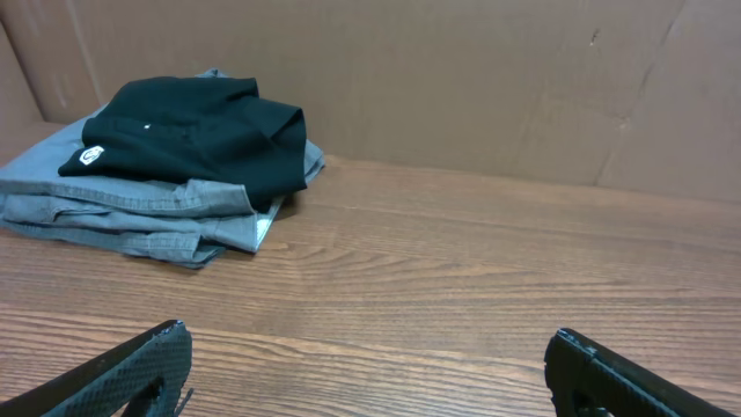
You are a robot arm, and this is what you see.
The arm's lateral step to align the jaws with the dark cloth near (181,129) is 20.6 centimetres left.
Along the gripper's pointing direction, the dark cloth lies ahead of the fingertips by 32.8 centimetres.
